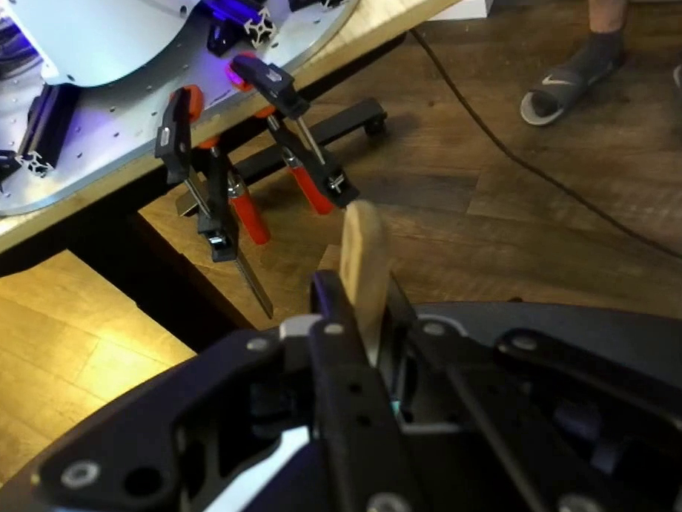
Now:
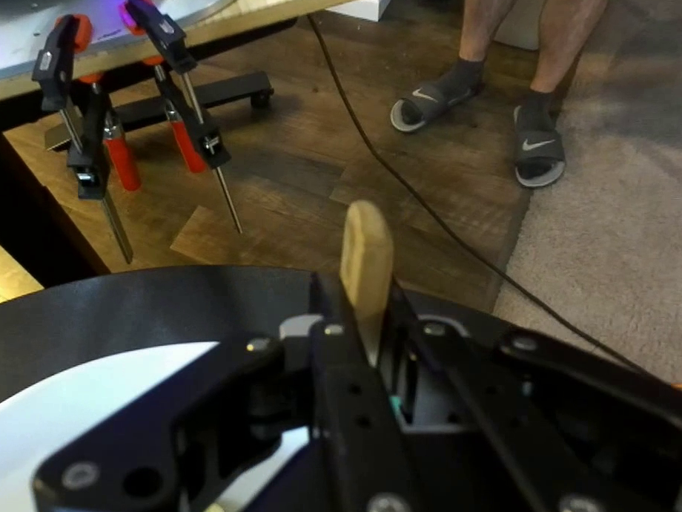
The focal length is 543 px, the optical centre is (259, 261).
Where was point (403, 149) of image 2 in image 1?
[543, 144]
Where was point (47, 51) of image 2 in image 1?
[164, 127]
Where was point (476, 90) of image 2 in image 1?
[619, 61]
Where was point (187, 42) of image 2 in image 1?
[297, 86]
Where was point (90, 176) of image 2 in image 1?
[221, 238]
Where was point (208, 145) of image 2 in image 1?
[333, 184]
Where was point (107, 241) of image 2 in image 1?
[246, 294]
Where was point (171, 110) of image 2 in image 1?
[290, 157]
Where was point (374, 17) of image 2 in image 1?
[482, 13]
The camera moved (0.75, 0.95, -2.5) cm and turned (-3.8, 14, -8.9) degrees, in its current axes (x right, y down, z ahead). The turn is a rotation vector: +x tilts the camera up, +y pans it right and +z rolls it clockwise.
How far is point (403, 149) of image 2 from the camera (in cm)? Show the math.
Match in image 1: (543, 144)
Lens distortion: small
Without the rotation = (543, 144) rotated by (3.8, -14, 8.9) degrees = (409, 151)
Shift in x = 409 - 403 = 6 px, too small to triangulate
Depth by eye ≈ 150.9 cm
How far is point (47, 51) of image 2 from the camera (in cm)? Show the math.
Match in image 1: (164, 127)
Lens distortion: small
Without the rotation = (164, 127) rotated by (3.8, -14, 8.9) degrees = (43, 51)
Shift in x = 43 - 47 = -4 px, too small to triangulate
Depth by eye ≈ 39.4 cm
